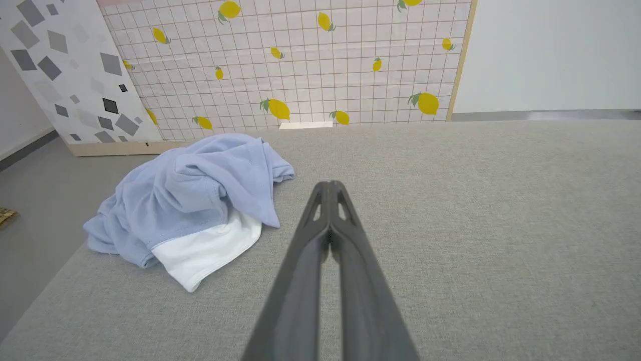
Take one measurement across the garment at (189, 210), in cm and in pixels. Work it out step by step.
Real size ≈ 20.3 cm
Opposite edges: (124, 259), (272, 149)
Size in the image = sqrt((272 - 124)^2 + (259 - 149)^2) = 184 px
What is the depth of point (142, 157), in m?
1.17
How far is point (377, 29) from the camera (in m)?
0.81
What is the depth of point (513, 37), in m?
0.94
